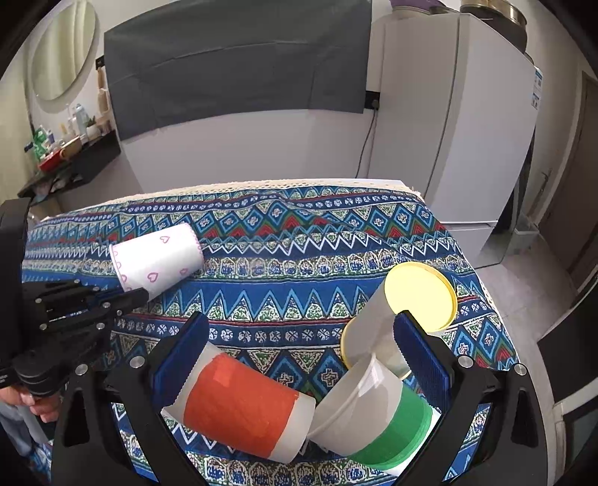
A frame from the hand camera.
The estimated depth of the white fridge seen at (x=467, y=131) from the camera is 18 in.
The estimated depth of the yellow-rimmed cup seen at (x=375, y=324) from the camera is 5 in.
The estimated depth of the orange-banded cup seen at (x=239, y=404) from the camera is 4 in.
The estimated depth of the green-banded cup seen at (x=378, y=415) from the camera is 4 in.
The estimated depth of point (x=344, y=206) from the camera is 13 in.
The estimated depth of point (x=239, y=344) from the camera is 7 in.
